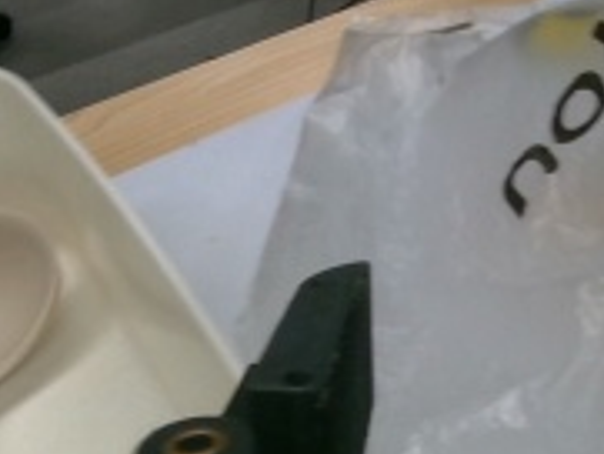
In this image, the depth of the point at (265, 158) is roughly 38.3 cm.
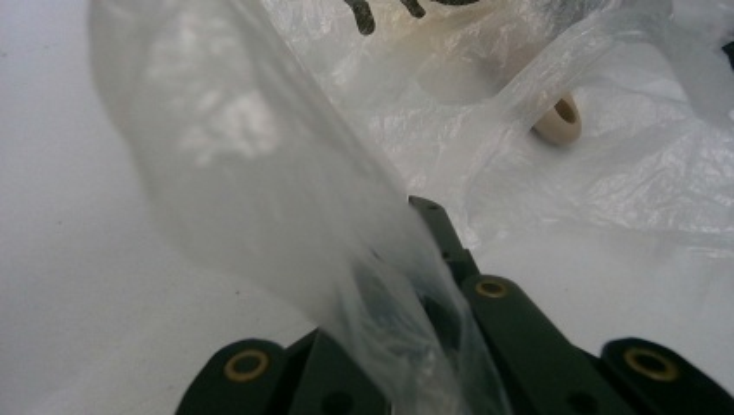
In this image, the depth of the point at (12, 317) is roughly 9.8 cm.
